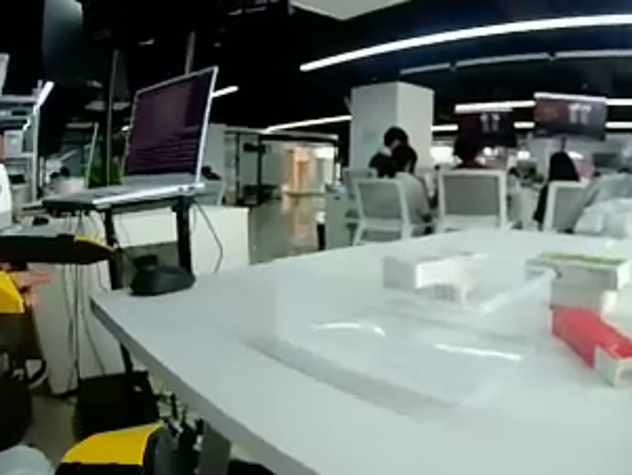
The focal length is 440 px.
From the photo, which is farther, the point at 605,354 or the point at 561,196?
the point at 561,196

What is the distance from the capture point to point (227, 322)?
0.491m

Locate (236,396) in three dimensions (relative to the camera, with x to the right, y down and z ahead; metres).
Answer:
(-0.065, 0.118, 0.321)

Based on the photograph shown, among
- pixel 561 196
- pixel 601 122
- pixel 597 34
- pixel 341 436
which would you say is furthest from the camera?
pixel 597 34

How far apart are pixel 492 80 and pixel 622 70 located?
72.90 inches

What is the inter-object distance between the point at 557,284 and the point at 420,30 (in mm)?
4857

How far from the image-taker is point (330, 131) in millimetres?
5823

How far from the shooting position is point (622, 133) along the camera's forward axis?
4.837 m

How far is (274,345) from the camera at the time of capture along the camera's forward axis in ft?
1.393

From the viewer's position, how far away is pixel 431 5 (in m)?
3.991

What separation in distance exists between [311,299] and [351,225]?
3.243 metres

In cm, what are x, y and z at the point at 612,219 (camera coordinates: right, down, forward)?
(91.3, -5.8, 117.0)

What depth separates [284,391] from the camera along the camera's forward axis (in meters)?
0.326

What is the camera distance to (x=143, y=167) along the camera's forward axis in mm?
1025

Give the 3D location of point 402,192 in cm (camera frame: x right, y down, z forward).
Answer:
(61.1, -32.3, 312.9)

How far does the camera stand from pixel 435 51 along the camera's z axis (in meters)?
5.193

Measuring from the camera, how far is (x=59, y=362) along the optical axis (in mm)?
1784

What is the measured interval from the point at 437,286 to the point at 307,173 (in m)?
5.236

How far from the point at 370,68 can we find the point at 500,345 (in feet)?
19.163

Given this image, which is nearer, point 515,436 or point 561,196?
point 515,436

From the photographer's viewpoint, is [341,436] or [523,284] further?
[523,284]

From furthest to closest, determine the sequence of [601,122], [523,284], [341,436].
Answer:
[601,122] > [523,284] > [341,436]

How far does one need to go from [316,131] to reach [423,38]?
1904 mm
